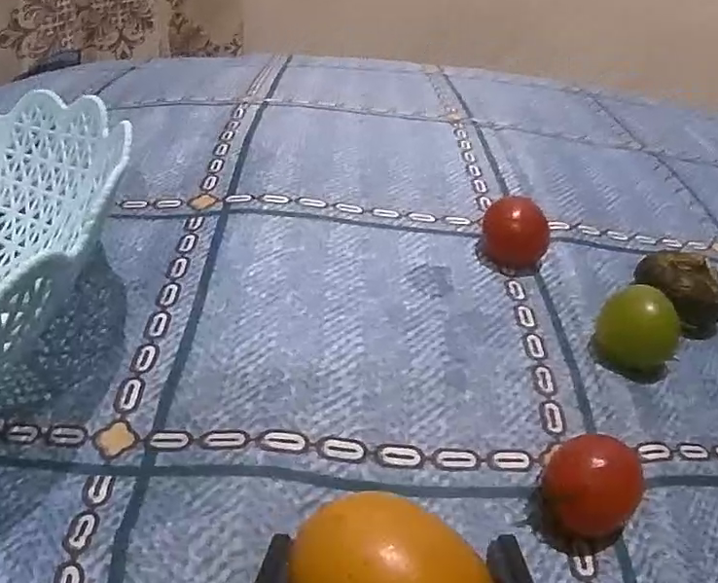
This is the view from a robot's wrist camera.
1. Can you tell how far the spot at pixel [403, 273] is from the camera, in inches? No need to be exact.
Around 9 in
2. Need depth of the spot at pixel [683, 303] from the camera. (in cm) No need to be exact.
Around 21 cm
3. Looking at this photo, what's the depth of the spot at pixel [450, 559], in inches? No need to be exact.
Around 4 in
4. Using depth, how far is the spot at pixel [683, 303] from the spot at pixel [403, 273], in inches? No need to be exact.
Around 4 in
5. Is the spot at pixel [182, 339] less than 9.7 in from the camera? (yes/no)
Yes
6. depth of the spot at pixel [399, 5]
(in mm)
Around 1002 mm
